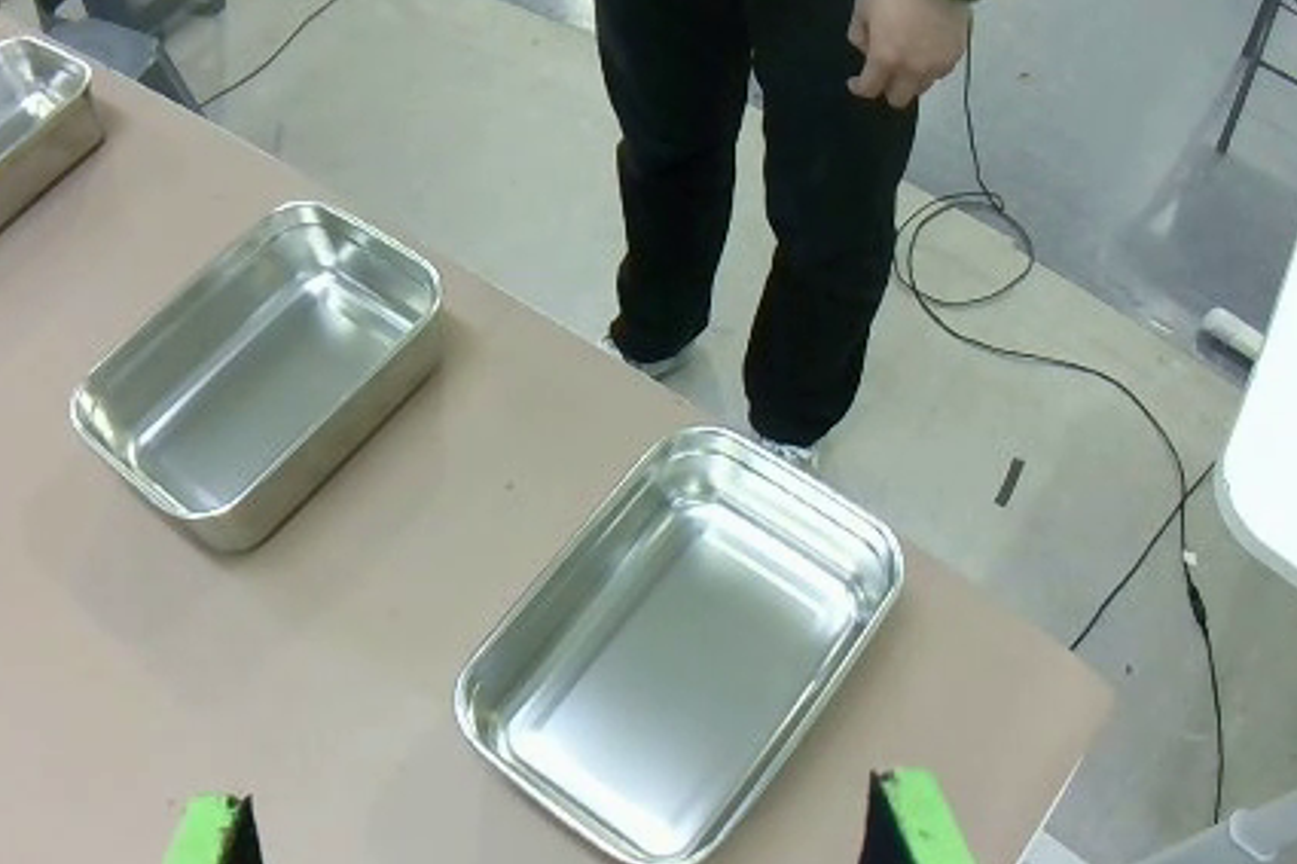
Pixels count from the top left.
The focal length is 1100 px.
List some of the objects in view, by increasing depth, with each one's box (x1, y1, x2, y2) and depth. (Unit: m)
- rectangular metal tray: [70, 205, 443, 553], 0.603 m
- gray plastic stool: [52, 18, 198, 113], 1.487 m

